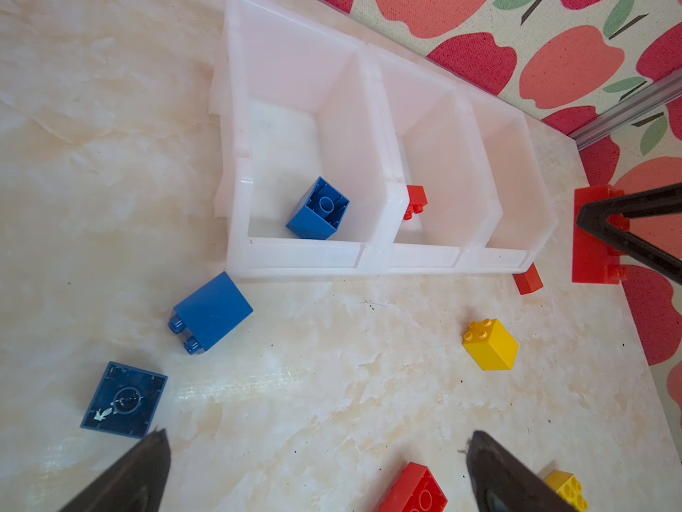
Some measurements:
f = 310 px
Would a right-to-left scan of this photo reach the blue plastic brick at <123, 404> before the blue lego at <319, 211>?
No.
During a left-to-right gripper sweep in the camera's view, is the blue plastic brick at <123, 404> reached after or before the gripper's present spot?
Before.
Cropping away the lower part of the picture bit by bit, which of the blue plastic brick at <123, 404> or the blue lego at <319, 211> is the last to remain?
The blue lego.
